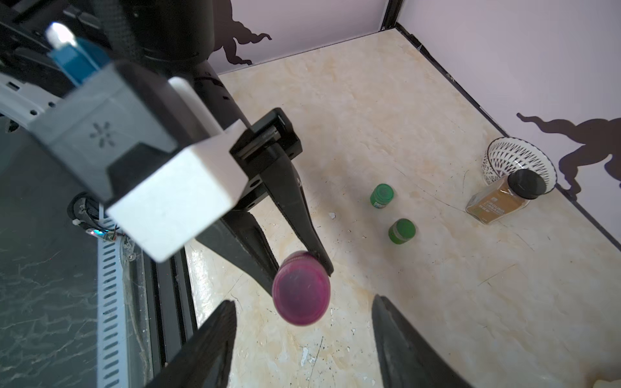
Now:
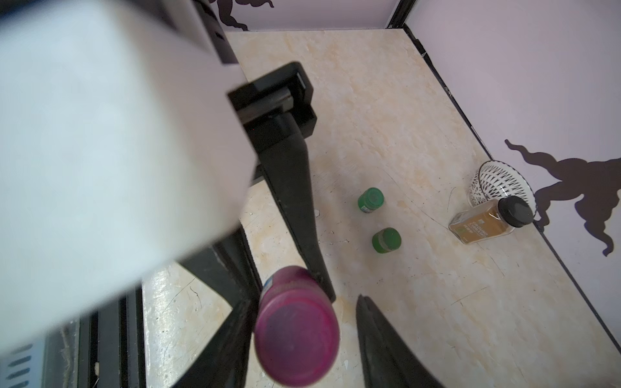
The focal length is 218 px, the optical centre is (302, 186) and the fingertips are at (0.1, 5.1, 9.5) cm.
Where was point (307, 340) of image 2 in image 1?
[307, 293]
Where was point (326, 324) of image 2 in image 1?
[319, 281]
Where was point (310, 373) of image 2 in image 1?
[311, 316]
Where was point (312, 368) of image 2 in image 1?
[313, 312]
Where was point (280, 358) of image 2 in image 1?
[292, 307]
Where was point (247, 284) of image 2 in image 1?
[267, 267]
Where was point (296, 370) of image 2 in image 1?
[302, 314]
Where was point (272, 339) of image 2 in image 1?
[284, 295]
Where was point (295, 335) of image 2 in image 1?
[299, 290]
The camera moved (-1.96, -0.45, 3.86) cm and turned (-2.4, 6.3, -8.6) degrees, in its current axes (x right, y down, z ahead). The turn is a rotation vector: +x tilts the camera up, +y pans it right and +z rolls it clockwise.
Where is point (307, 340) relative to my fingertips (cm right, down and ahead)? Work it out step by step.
Same point in image 1: (307, 293)
Lens distortion: small
Without the rotation = (307, 293) rotated by (2.4, -6.3, 8.6) degrees = (268, 280)
Parallax in y = 280 − 340 = -60 px
Pixels from centre = 280 − 186 = 94 px
Depth = (focal length × move down − pixels from centre × move ahead) ÷ parallax = (218 × (-0.45) − 94 × 3.86) ÷ (-60) = (-98.1 − 362.84) ÷ (-60) = -460.94 ÷ (-60) = 7.7 cm
Right of the camera ≈ 0.2 cm
Down from the camera ≈ 5.1 cm
Offset = (right, down, depth) − fingertips = (0.2, 5.1, 7.7) − (0.1, 5.1, 9.5) = (0.1, 0.0, -1.8) cm
Between the fingers? yes
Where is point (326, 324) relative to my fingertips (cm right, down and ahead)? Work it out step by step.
Same point in image 1: (319, 281)
Lens distortion: small
Without the rotation = (319, 281) rotated by (2.4, -6.3, 8.6) degrees = (282, 270)
Parallax in y = 270 − 324 = -54 px
Pixels from centre = 270 − 186 = 84 px
Depth = (focal length × move down − pixels from centre × move ahead) ÷ parallax = (218 × (-0.45) − 84 × 3.86) ÷ (-54) = (-98.1 − 324.24) ÷ (-54) = -422.34 ÷ (-54) = 7.8 cm
Right of the camera ≈ 0.9 cm
Down from the camera ≈ 4.6 cm
Offset = (right, down, depth) − fingertips = (0.9, 4.6, 7.8) − (0.1, 5.1, 9.5) = (0.8, -0.5, -1.7) cm
Between the fingers? maybe
